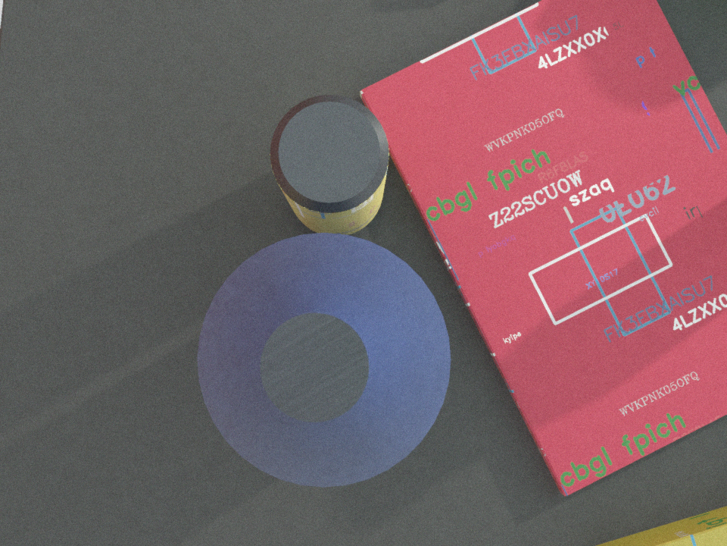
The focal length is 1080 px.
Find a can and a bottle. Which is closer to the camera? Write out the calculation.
Can: at (331, 163), depth ≈ 47.9 cm
Bottle: at (323, 359), depth ≈ 29.8 cm
Depths: 29.8 < 47.9
Closer: bottle
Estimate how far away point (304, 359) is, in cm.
29.8
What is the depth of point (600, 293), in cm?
59.7
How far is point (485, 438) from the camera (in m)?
0.61
